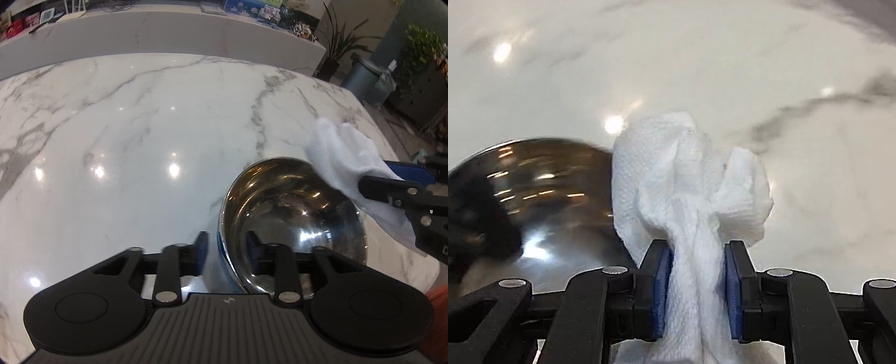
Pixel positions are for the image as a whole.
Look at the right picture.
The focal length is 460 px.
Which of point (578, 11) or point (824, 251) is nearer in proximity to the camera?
point (824, 251)

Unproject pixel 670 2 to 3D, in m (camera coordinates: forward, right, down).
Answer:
(0.418, -0.002, -0.167)

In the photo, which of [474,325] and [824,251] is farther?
[824,251]

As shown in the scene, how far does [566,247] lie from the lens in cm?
23.0

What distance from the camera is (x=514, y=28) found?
0.370 meters

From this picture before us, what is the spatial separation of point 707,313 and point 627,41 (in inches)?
11.83

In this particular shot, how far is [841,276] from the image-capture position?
0.294 meters

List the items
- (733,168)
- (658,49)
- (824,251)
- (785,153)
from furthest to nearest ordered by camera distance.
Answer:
(658,49) → (785,153) → (824,251) → (733,168)

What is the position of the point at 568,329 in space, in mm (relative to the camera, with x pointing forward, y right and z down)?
(74, -17, 24)

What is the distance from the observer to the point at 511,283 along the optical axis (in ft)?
0.304

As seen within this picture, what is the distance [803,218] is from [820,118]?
9.8 cm

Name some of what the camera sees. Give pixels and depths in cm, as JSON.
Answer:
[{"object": "crumpled white paper towel", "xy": [692, 180], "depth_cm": 15.0}, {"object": "bowl", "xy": [537, 187], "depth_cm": 23.5}]

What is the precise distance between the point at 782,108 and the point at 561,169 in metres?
0.203

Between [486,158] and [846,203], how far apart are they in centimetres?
24.3

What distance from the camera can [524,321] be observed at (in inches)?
3.36

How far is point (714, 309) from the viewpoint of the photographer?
12.6 centimetres

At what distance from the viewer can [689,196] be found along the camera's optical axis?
0.487ft

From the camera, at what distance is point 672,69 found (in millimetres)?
370
